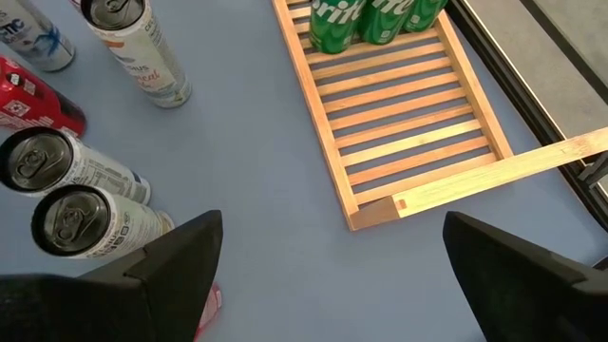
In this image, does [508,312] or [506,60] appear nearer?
[508,312]

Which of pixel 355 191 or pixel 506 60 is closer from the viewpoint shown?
pixel 355 191

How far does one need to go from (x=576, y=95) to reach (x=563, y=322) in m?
2.037

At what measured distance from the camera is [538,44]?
162.1 cm

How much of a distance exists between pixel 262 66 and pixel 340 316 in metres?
0.354

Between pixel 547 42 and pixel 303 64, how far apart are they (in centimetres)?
183.7

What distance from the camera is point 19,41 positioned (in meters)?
0.350

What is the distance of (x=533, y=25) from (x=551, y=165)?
188.9cm

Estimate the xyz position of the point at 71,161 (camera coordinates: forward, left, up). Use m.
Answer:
(0.238, 0.185, 0.009)

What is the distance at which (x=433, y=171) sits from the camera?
429 millimetres

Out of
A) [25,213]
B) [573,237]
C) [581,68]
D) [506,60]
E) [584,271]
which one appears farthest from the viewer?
[581,68]

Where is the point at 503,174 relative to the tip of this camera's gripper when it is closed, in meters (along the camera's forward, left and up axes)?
(0.147, -0.151, 0.017)

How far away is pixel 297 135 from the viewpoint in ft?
1.395

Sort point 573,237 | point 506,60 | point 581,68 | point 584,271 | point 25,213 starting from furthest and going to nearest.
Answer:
point 581,68 > point 506,60 > point 573,237 > point 25,213 > point 584,271

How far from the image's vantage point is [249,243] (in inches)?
15.03

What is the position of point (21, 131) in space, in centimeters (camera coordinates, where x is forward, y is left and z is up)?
(23.9, 22.5, 3.2)

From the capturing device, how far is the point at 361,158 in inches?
16.65

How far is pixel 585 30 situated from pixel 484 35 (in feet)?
5.928

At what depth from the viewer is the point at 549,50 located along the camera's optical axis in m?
1.618

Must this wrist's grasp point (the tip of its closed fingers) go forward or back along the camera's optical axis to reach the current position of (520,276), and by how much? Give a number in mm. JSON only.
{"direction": "back", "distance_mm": 36}

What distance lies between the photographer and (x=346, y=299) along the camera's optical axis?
1.229ft

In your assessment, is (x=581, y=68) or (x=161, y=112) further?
(x=581, y=68)

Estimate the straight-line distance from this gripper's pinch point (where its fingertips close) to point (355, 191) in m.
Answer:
0.308

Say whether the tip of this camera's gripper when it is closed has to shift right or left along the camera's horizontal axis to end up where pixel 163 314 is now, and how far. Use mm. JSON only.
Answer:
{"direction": "left", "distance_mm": 44}

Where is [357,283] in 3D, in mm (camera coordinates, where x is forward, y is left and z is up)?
(381, -60, -137)

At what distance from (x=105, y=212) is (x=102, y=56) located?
30.8 cm

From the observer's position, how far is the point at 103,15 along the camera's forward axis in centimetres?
27.7
